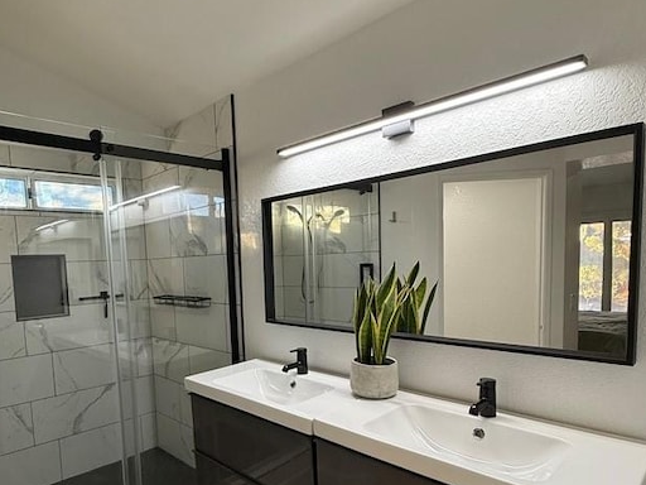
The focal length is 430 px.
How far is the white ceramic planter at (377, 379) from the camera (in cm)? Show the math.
Edge pixels: (349, 379), (399, 379)
Physical size ≈ 18.8 cm
Size in pixels = 399 − 349 = 50 px
Depth = focal length × physical size / size in pixels = 430 × 18.8 / 50 = 161.7 cm
